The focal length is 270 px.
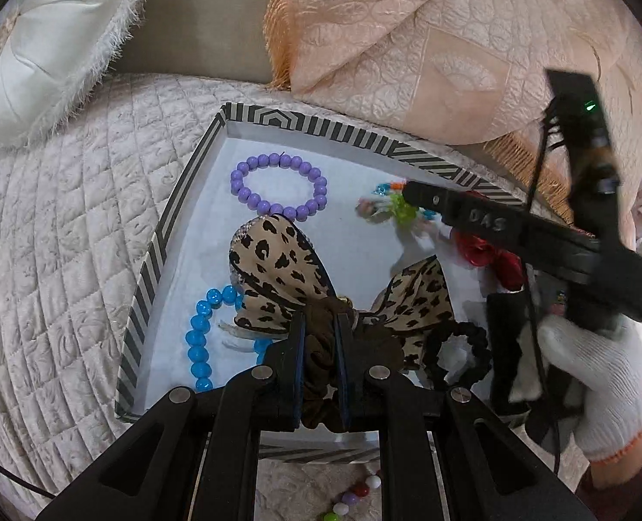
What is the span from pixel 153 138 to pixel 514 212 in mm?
275

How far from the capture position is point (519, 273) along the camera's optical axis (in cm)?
19.8

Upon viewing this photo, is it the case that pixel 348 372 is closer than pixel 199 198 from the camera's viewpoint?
Yes

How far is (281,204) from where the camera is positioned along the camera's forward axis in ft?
0.618

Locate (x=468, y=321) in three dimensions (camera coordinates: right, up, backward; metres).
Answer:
(0.121, -0.049, -0.191)

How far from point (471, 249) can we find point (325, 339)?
0.540 feet

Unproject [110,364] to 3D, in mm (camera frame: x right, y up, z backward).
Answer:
(-129, -64, -117)

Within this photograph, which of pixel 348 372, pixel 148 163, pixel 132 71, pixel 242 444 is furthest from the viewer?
pixel 132 71

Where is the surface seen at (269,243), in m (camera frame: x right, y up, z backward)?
(-0.026, 0.009, -0.135)

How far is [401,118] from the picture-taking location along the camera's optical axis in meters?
0.262

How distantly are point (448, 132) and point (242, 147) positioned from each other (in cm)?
23.3

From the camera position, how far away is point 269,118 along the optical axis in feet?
0.626

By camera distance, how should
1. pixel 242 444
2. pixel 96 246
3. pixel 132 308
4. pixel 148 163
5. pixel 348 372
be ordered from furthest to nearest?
pixel 148 163
pixel 96 246
pixel 132 308
pixel 348 372
pixel 242 444

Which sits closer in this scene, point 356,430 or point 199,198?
point 356,430

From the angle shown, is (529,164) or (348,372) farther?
(529,164)

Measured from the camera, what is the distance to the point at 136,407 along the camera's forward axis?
9.9 centimetres

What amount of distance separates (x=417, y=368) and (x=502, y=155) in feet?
0.984

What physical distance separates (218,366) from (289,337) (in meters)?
0.064

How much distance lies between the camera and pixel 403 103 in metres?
0.250

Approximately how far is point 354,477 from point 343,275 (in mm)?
136

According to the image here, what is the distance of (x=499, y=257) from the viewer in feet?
0.685

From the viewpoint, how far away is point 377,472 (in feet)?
0.421

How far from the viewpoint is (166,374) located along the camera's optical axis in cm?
12.3
